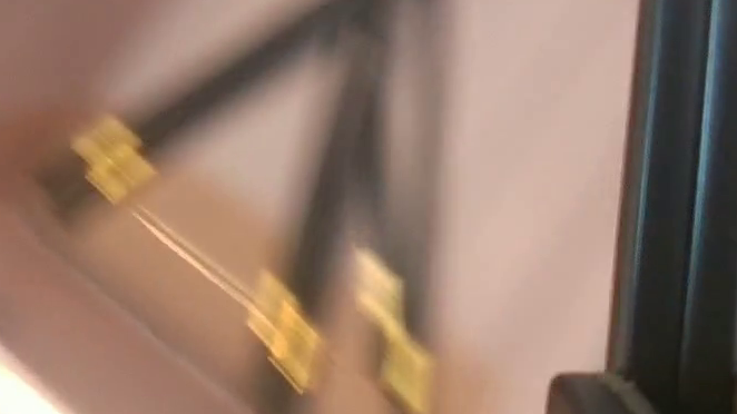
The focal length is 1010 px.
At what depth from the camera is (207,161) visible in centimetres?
37.8

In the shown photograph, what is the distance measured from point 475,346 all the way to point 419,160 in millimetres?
70

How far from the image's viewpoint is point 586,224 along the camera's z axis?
346 millimetres

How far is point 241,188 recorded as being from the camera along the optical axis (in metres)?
0.37

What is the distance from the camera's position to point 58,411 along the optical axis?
0.25 m

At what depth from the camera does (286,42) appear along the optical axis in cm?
39.0

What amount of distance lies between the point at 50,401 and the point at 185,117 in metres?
0.16

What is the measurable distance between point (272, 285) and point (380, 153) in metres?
0.06

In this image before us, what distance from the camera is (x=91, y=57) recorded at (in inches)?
14.72

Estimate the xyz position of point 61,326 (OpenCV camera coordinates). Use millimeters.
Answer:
(-99, 39, 318)

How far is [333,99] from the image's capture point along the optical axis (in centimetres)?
37.9

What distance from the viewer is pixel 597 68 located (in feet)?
1.20

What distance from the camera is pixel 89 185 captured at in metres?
0.38

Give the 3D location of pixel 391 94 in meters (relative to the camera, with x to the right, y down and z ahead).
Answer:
(0.008, -0.042, 0.376)

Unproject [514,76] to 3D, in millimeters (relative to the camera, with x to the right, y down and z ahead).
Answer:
(52, -47, 370)

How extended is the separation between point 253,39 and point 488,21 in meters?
0.09

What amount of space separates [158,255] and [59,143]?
0.06m

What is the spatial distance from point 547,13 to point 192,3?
13.9 centimetres
